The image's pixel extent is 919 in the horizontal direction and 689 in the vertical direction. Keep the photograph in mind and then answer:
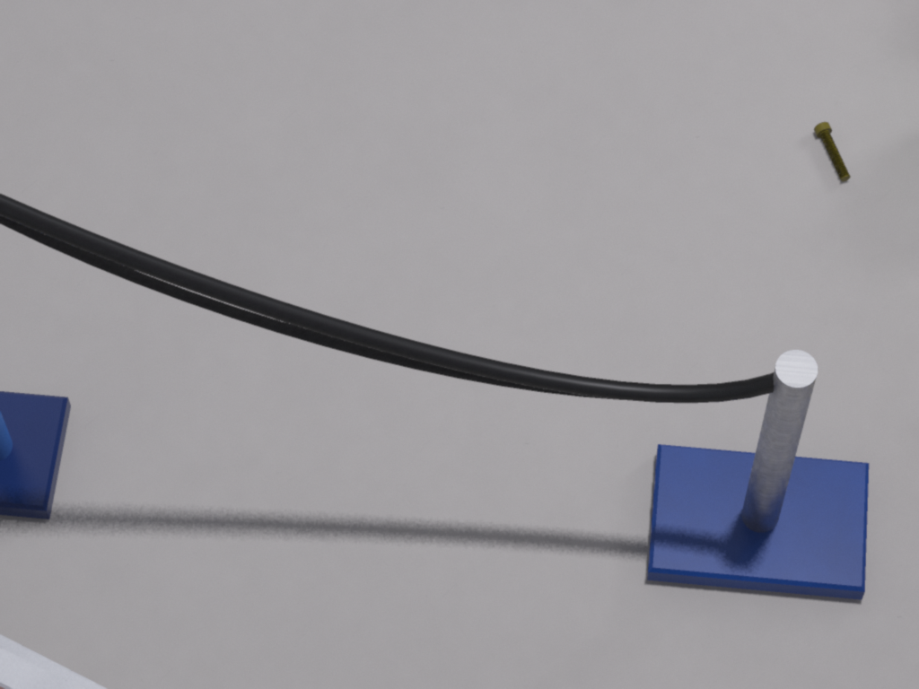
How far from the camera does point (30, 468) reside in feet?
4.394

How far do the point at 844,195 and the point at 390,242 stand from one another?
25.3 centimetres

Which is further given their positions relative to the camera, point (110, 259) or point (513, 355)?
point (513, 355)

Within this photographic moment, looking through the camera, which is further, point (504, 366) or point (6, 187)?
point (6, 187)

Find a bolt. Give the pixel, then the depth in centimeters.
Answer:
[832, 149], 143.2 centimeters

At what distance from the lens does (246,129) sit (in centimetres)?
145.0

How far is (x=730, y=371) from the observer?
4.523ft

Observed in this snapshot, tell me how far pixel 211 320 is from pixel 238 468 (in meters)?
0.090

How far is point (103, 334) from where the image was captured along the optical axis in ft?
4.566

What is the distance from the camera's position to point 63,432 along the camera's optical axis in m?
1.356

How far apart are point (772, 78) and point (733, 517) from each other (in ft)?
0.918

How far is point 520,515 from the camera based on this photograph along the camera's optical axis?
1.342 metres

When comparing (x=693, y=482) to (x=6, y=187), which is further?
(x=6, y=187)

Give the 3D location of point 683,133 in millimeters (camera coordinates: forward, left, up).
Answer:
(1446, -126, 119)

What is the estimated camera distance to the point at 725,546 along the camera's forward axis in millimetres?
1317

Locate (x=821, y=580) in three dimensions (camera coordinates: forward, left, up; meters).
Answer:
(1.308, -0.184, -0.120)

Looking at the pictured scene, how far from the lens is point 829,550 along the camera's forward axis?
4.316 ft

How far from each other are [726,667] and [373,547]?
7.54 inches
